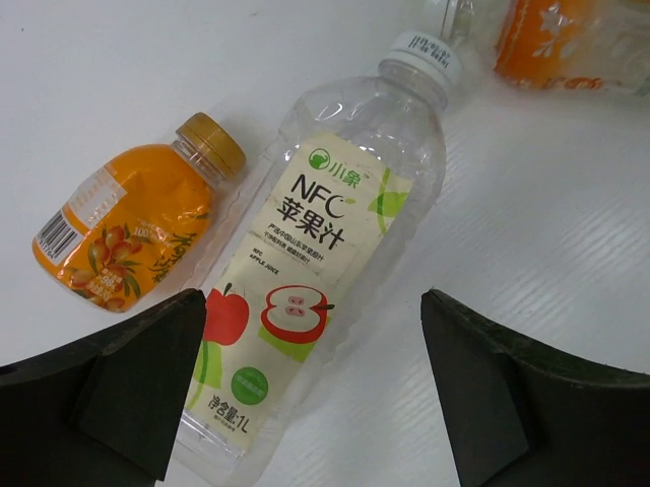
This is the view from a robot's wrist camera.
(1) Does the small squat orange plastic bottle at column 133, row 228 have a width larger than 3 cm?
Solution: Yep
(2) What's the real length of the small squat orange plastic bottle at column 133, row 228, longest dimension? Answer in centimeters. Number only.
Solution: 11.4
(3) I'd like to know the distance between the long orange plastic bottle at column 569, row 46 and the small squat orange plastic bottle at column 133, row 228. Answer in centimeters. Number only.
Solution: 22.9
